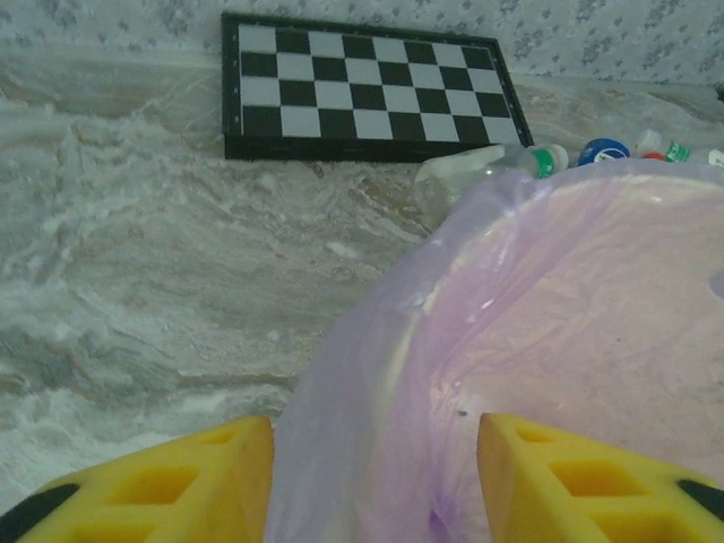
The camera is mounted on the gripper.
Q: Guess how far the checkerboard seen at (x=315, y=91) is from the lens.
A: Approx. 49.2cm
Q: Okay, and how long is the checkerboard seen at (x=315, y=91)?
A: Approx. 35.1cm
